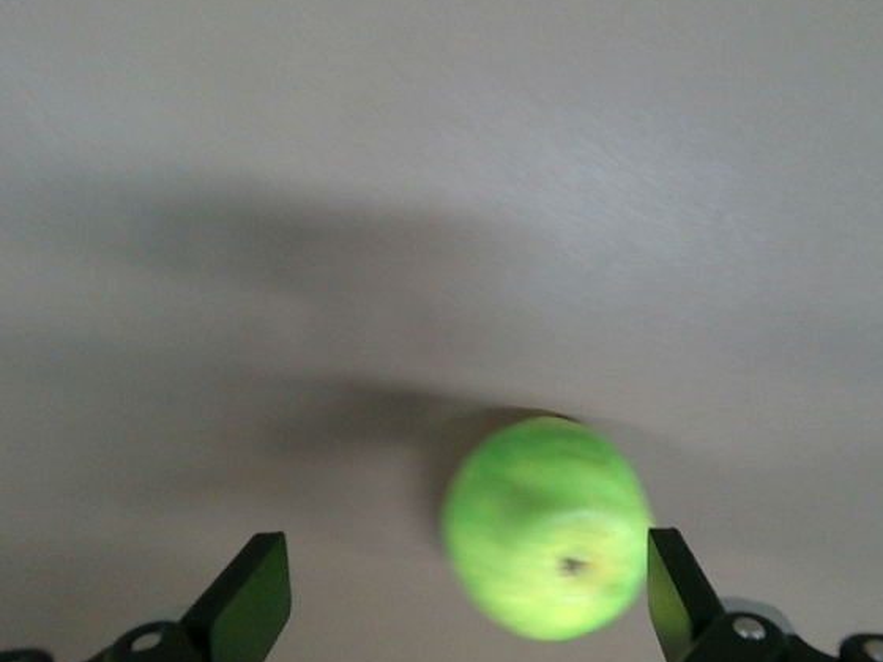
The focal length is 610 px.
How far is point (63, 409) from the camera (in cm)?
25.1
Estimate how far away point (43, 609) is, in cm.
26.5
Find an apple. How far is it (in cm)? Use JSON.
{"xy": [547, 527], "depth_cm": 20.1}
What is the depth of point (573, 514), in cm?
20.2
